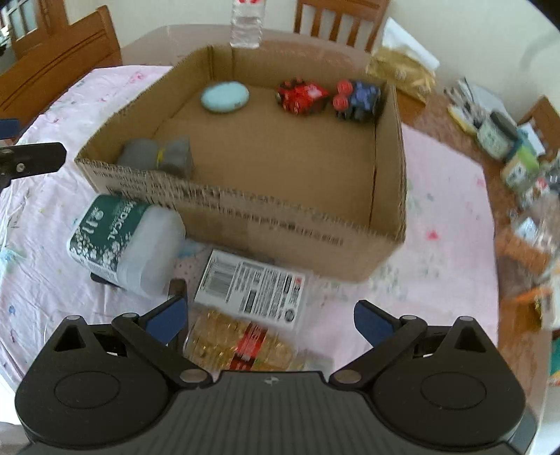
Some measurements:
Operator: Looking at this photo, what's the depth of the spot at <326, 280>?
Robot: It's 21.2 centimeters away.
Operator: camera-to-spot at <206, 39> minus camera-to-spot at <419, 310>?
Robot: Depth difference is 23.6 centimeters.
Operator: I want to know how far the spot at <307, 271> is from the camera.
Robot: Approximately 20.5 centimeters.
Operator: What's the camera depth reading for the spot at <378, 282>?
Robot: The spot at <378, 282> sits about 21.4 centimeters away.
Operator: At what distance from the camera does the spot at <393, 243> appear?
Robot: Close to 14.3 centimeters.
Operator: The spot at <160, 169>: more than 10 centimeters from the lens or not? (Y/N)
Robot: Y
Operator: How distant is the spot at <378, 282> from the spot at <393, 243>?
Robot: 8.2 centimeters or so.
